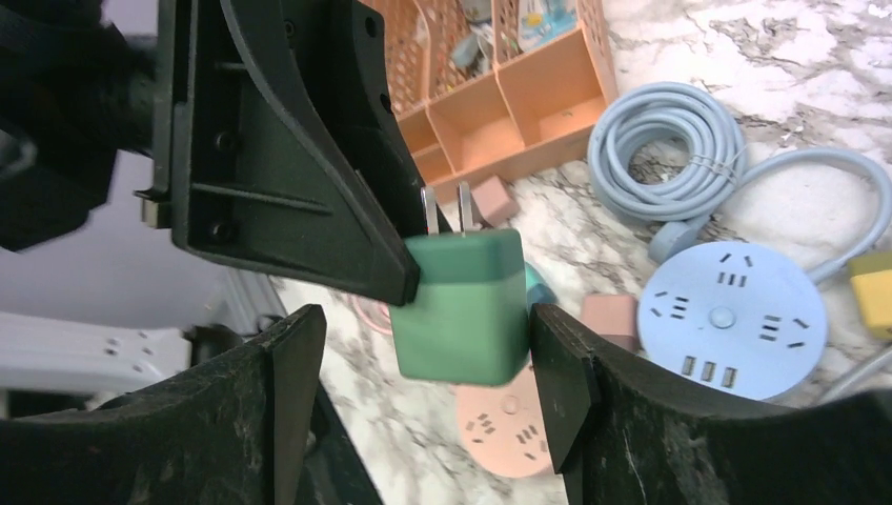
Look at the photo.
<question>How far does the hand have to reach forward to get level with the pink round power strip at <500, 410>? (in cm) No need to be exact.</question>
<answer>About 6 cm.</answer>
<question>Q: lateral offset of the pink round power strip at <500, 410> from the end effector's fingertips. (in cm) No need to be exact.</question>
<answer>Right 5 cm.</answer>
